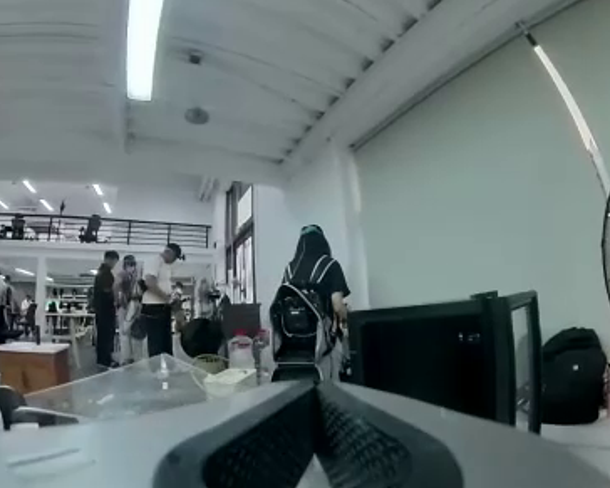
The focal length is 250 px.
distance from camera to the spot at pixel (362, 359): 0.59 metres.
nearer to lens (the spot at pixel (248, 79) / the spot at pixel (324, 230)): The spot at pixel (248, 79).
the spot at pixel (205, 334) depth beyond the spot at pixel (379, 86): 1.08 metres.
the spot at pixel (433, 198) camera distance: 1.63 metres.
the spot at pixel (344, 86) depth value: 2.05 metres.
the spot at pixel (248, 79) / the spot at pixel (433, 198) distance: 1.75 metres.
